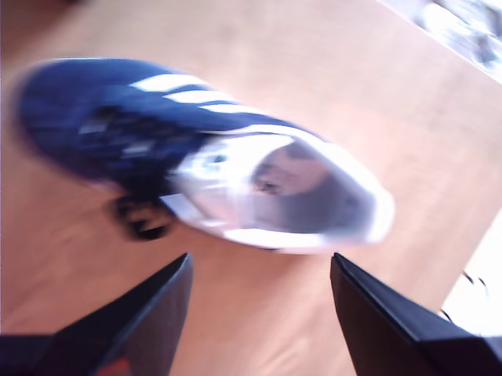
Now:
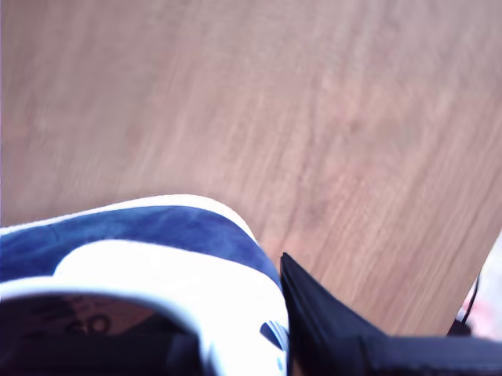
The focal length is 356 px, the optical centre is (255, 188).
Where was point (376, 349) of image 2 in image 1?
on the gripper
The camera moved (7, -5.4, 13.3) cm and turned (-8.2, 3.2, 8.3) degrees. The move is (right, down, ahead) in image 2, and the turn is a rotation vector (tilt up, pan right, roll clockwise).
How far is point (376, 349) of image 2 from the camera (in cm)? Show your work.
Match in image 1: it moves with the camera, so can't triangulate
Depth by eye ≈ 5.5 cm
